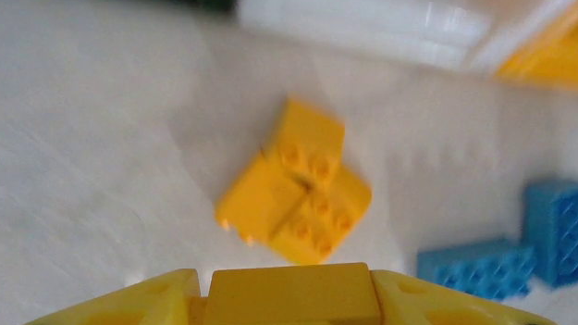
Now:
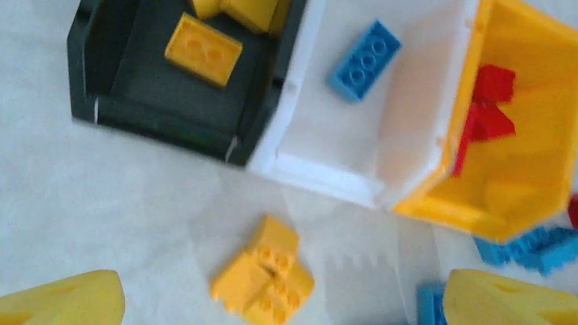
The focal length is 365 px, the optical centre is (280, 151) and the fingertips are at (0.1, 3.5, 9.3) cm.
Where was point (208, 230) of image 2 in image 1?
[200, 128]
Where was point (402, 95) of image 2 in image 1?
out of view
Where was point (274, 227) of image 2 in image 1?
[303, 116]
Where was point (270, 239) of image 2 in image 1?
[299, 135]
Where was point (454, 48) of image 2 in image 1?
out of view
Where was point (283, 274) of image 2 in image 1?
[323, 185]
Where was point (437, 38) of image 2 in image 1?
out of view
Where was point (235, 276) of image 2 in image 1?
[250, 194]
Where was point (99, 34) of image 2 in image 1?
out of view
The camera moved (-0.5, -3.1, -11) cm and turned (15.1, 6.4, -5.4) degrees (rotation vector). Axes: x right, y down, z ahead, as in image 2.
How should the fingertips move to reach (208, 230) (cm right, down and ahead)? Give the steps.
Match in image 1: (200, 128)
Lens distortion: small
With the camera's turn undone = (200, 128) rotated by (-15.1, -6.4, 5.4) degrees = (152, 216)
Parallax in x = 152 - 208 = -56 px
Pixels from centre = 152 - 280 = -128 px
Depth = (focal length · move right - pixels from centre · move ahead) / parallax = (365 · (-0.5) - (-128) · (-11)) / (-56) = (-182.5 - 1408) / (-56) = -1590.5 / (-56) = 28.4 cm
Right of the camera = (x - centre x) · depth / focal length = (208 - 280) · 28.4 / 365 = -5.6 cm
Down from the camera = (y - centre y) · depth / focal length = (230 - 151) · 28.4 / 365 = 6.1 cm
From the fingertips = (right, down, depth) - fingertips = (-5.6, 6.1, 28.4) - (0.1, 3.5, 9.3) = (-5.7, 2.6, 19.1) cm
Between the fingers? no
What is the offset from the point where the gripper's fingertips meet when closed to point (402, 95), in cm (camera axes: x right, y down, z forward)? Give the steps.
Match in image 1: out of view, so can't triangulate
Estimated depth ≈ 30.3 cm
Right of the camera = (x - centre x) · depth / focal length = (402 - 280) · 30.3 / 365 = 10.1 cm
Down from the camera = (y - centre y) · depth / focal length = (95 - 151) · 30.3 / 365 = -4.6 cm
From the fingertips = (right, down, depth) - fingertips = (10.1, -4.6, 30.3) - (0.1, 3.5, 9.3) = (10.0, -8.1, 21.0) cm
Between the fingers? no
